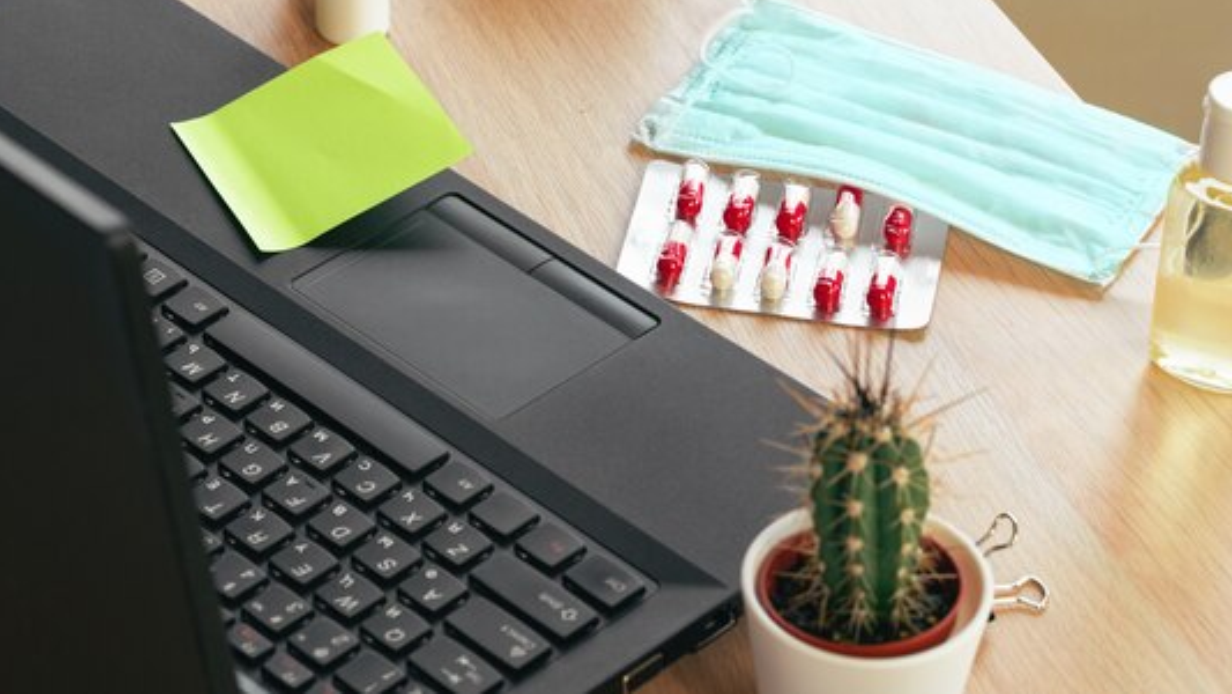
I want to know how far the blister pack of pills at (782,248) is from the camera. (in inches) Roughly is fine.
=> 43 in
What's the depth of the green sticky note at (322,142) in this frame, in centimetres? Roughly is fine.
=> 112 cm
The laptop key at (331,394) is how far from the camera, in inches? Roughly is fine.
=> 40 in
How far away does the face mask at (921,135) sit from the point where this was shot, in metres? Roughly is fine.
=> 1.15 m
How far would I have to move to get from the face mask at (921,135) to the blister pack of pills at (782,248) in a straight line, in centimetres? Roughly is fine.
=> 8 cm
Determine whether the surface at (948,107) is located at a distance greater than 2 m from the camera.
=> nope
